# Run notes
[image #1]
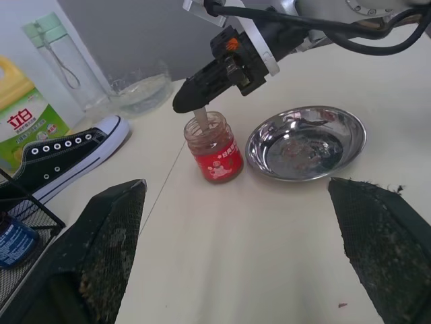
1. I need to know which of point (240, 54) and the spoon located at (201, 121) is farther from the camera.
the spoon located at (201, 121)
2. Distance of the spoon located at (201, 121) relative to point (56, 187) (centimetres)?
30.8 centimeters
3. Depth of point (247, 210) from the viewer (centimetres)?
30.3 centimeters
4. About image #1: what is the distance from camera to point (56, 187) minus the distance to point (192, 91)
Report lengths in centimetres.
18.8 centimeters
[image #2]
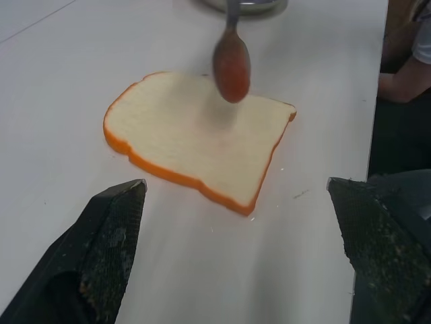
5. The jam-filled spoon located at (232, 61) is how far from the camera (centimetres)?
14.7 centimeters
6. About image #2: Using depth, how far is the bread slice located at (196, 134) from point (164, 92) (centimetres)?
5.6 centimeters
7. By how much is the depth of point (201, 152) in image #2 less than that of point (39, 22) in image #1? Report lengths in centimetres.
28.8 centimeters
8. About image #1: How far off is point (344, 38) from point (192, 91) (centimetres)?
14.1 centimeters
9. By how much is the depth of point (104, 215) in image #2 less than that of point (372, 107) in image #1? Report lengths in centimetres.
28.5 centimeters
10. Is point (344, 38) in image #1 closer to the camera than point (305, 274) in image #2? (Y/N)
N
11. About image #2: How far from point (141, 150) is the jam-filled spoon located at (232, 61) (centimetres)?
9.1 centimeters
